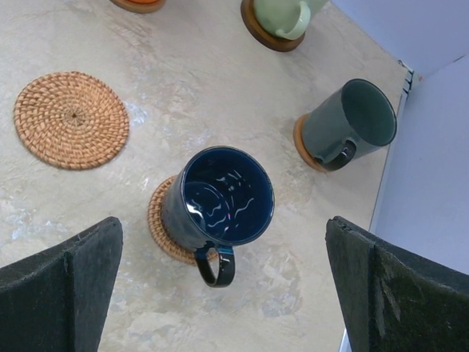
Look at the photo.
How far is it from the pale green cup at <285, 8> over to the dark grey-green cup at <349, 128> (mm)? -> 191
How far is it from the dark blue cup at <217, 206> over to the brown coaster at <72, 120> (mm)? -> 172
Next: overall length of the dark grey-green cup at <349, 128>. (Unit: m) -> 0.116
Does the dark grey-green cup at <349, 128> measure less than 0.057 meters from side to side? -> no
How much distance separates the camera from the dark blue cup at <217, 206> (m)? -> 0.379
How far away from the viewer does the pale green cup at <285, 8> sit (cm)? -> 45.5
